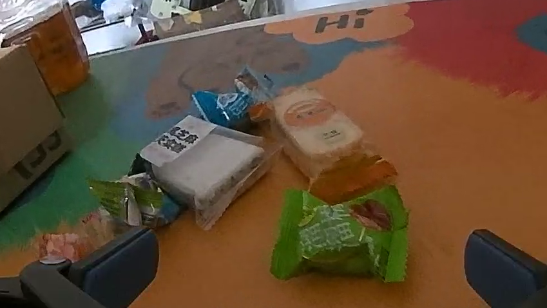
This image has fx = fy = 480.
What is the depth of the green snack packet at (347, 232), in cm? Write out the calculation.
Physical span ≈ 5.8 cm
Opposite edges: (278, 230), (407, 234)
Span in pixels = √((407 - 278)² + (234 - 230)²) = 129 px
Depth = focal length × physical span / span in pixels = 480 × 5.8 / 129 = 21.6 cm
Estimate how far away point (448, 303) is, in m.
0.181
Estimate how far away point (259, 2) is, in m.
1.762
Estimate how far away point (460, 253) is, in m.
0.202
